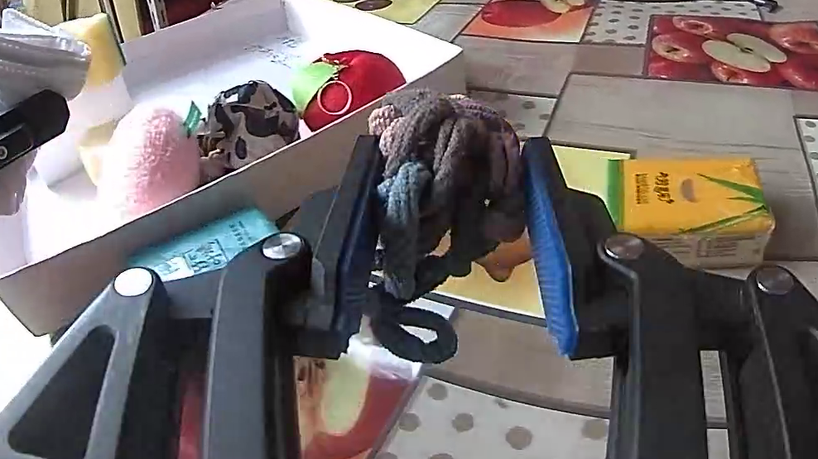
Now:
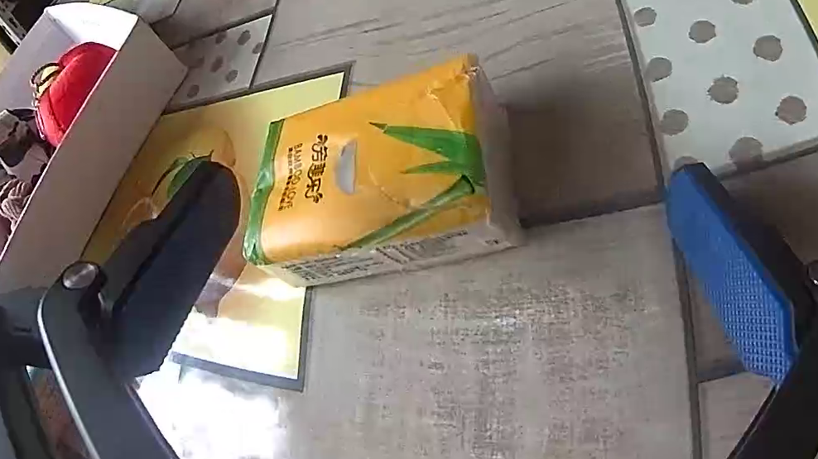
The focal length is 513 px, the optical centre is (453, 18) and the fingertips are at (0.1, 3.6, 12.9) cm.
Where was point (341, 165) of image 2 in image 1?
[683, 189]
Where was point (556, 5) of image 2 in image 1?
[771, 158]
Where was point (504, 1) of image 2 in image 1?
[738, 147]
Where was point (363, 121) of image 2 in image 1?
[693, 172]
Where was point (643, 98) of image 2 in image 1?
out of view
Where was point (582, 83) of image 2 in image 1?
[786, 199]
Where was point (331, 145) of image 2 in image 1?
[672, 179]
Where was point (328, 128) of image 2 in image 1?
[666, 170]
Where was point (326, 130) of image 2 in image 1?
[665, 170]
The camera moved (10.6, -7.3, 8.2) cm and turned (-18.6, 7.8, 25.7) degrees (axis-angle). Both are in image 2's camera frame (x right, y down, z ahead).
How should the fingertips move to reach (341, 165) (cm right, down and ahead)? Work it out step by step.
Match in image 1: (683, 189)
Lens distortion: too large to triangulate
Estimated depth ≈ 12.8 cm
Right of the camera ≈ -2.9 cm
Down from the camera ≈ 3.8 cm
From the fingertips = (right, down, depth) − fingertips = (-2.9, 3.8, 12.8) − (0.1, 3.6, 12.9) = (-3.0, 0.2, -0.1) cm
If I closed now, would that point be between the fingertips? maybe
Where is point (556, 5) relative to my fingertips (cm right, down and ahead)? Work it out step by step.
Match in image 1: (771, 158)
Lens distortion: large, but it has little effect on this depth
Corrected for the turn = (771, 158) rotated by (18.6, -7.8, -25.7) degrees = (676, -137)
Shift in y = -137 − 5 = -142 px
Pixels from centre = -137 − 18 = -155 px
Depth = (focal length × move down − pixels from centre × move ahead) / shift = (513 × (-7.3) − (-155) × 8.2) / (-142) = (-3744.9 − (-1271)) / (-142) = -2473.9 / (-142) = 17.4 cm
Right of the camera = (x − centre x) × depth / focal length = (556 − 453) × 17.4 / 513 = 3.5 cm
Down from the camera = (y − centre y) × depth / focal length = (5 − 18) × 17.4 / 513 = -0.4 cm
From the fingertips = (right, down, depth) − fingertips = (3.5, -0.4, 17.4) − (0.1, 3.6, 12.9) = (3.4, -4.0, 4.5) cm
If I closed now, would that point be between the fingertips? no
